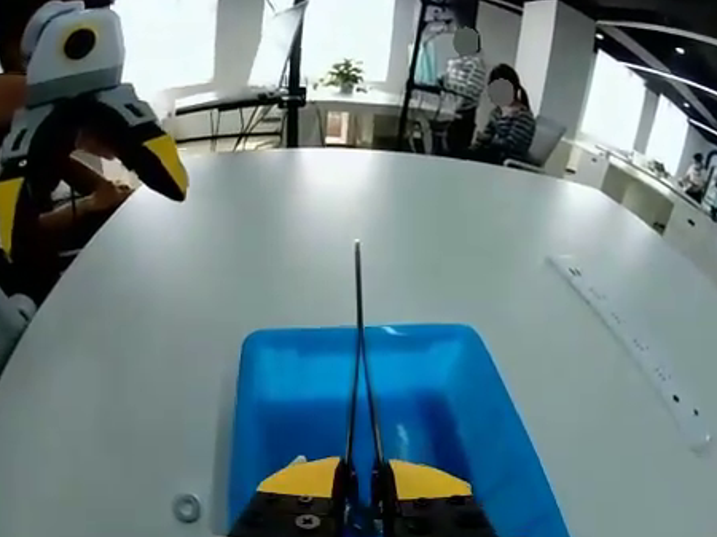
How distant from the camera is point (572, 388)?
20.4cm

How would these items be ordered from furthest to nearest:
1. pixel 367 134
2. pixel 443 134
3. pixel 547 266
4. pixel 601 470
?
1. pixel 367 134
2. pixel 443 134
3. pixel 547 266
4. pixel 601 470

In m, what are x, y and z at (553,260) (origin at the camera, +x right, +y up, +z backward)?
(0.241, 0.016, -0.369)

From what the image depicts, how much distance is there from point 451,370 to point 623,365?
195 millimetres

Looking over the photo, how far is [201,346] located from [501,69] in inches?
88.27

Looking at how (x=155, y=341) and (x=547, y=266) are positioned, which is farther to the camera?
(x=547, y=266)

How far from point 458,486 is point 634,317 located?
0.36 m

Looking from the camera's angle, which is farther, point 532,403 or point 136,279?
point 136,279

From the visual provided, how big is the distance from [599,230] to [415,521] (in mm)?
647

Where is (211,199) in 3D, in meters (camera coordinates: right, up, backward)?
(-0.201, 0.098, -0.426)

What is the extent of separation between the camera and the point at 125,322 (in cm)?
22.1

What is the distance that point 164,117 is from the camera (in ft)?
11.67

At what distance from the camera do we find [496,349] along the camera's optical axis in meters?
0.23

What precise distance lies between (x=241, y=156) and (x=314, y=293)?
1.530 feet

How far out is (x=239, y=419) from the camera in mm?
117

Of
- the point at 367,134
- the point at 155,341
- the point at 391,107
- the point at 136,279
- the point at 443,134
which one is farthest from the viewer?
the point at 367,134

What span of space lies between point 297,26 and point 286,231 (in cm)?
62.3

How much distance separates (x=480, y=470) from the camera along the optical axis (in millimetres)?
139

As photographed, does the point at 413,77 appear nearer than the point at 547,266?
No

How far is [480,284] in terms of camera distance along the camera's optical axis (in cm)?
30.7

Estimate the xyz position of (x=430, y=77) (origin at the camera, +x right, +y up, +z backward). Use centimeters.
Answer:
(38.6, 107.1, -162.4)

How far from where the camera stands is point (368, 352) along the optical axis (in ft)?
0.56

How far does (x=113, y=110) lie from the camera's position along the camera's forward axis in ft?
0.54
